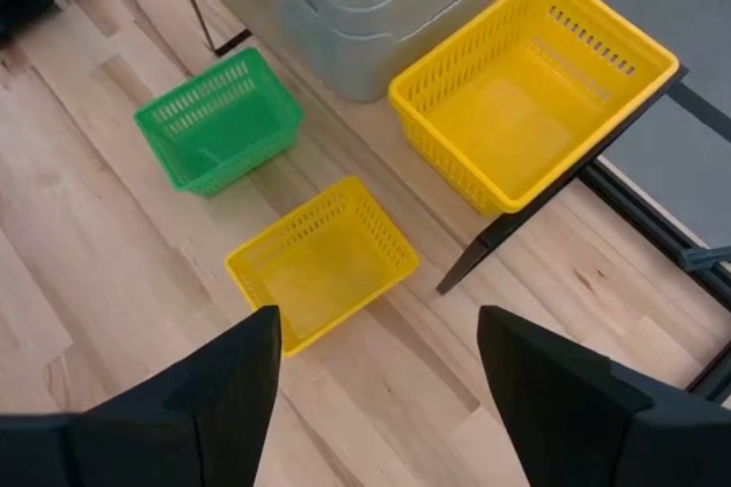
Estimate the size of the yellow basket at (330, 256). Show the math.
Actual span ≈ 15.4 cm
Edges: (255, 309), (387, 217)
Span in the image = √((387 - 255)² + (309 - 217)²) = 161 px
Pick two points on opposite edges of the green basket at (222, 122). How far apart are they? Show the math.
Actual span ≈ 12.0 cm
Edges: (196, 77), (249, 169)
Span in the image = √((249 - 196)² + (169 - 77)²) = 106 px
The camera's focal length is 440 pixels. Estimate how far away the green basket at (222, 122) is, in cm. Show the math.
Depth = focal length × actual span / span in the image = 440 × 12.0 / 106 = 49.8 cm
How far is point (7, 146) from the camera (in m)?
0.531
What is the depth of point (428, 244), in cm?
47.3
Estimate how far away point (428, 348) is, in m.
0.441
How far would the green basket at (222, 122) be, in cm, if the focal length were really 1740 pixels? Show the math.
Depth = focal length × actual span / span in the image = 1740 × 12.0 / 106 = 197.0 cm
